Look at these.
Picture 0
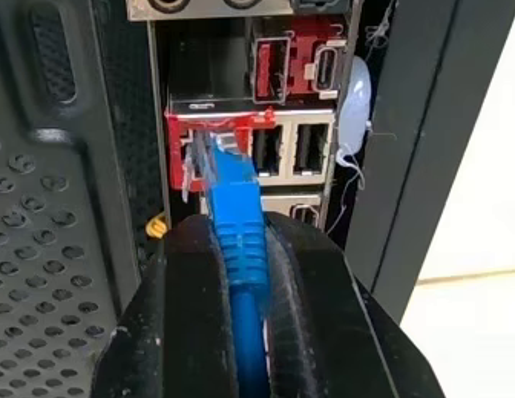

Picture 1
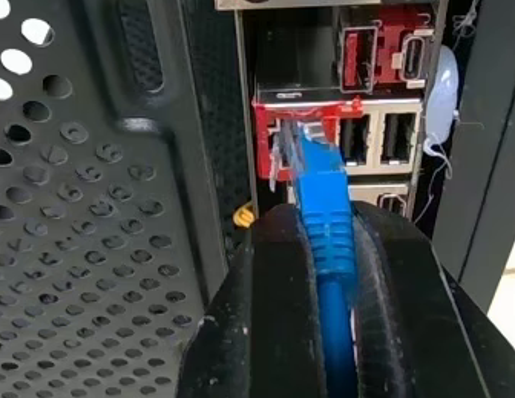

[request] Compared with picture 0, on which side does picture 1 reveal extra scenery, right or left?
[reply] left
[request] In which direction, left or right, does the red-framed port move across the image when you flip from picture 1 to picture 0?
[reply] left
